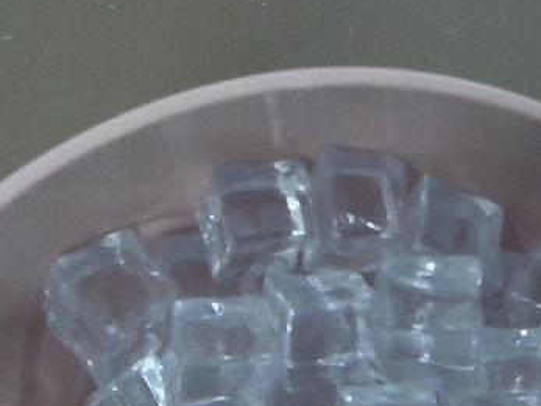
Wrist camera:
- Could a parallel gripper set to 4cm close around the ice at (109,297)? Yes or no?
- yes
